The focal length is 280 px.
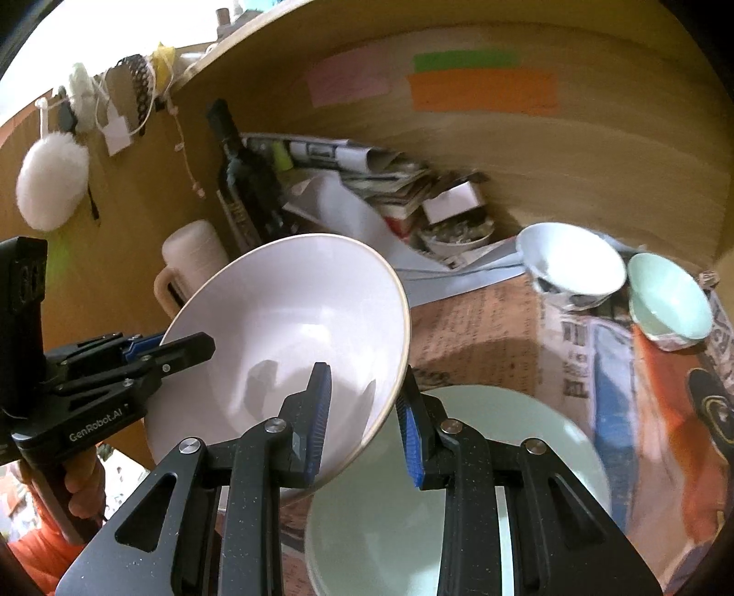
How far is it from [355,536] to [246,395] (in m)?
0.12

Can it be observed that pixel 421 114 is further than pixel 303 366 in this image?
Yes

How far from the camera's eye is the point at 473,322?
11.09 inches

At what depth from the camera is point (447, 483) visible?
65 mm

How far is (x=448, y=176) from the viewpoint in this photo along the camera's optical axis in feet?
1.08

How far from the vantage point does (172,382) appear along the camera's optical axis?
140mm

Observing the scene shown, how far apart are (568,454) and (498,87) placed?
15.52 inches

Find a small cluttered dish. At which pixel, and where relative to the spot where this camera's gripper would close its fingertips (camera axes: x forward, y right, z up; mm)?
(459, 229), offset (209, 127, 131)

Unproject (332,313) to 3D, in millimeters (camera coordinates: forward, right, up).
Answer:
(168, -16, -6)

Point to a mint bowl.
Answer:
[665,298]

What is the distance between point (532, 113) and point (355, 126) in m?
0.27

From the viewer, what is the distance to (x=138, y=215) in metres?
0.28

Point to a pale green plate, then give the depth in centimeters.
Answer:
(390, 521), 14.5 centimeters

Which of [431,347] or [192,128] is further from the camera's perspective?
[192,128]

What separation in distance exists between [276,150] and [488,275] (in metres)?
0.32

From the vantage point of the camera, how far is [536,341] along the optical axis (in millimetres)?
239

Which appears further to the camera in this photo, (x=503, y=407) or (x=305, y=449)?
(x=503, y=407)

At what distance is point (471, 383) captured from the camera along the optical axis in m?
0.22

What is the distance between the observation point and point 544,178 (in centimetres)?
29.6

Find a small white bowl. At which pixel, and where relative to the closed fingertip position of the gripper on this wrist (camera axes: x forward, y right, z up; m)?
(574,266), offset (0.158, 0.277, 0.085)

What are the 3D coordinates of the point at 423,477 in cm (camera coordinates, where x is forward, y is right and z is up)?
(6.6, 1.8, -4.8)
